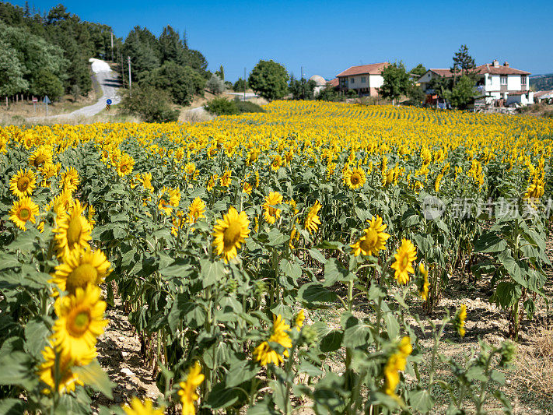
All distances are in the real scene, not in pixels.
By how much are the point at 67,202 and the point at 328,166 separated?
12.3 feet

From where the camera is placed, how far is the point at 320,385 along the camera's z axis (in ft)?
5.72

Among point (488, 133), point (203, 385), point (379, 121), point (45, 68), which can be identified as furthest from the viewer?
point (45, 68)

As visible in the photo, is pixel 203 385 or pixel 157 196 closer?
pixel 203 385

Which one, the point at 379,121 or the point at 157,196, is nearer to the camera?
the point at 157,196

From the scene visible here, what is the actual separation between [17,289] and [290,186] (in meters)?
3.74

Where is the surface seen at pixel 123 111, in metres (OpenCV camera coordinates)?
(-10.80, -6.75, 31.40)

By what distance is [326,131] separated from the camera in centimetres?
1582

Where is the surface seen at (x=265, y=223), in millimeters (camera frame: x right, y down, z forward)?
(-98, 147, 4006)

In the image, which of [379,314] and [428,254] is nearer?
[379,314]

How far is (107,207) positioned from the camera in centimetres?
534

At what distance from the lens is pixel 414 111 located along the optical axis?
4486 cm

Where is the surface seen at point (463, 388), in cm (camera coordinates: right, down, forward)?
(96, 93, 226)

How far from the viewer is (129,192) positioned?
4357 millimetres

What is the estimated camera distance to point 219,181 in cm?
536

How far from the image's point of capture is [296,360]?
3574 mm

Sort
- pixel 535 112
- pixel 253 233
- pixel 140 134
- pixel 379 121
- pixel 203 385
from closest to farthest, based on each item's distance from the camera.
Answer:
pixel 203 385
pixel 253 233
pixel 140 134
pixel 379 121
pixel 535 112

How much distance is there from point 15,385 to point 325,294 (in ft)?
5.31

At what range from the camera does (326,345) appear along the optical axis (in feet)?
8.16

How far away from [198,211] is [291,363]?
53.9 inches

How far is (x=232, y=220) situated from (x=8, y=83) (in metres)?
59.2

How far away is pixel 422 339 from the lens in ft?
14.6

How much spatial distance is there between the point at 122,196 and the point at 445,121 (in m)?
34.2
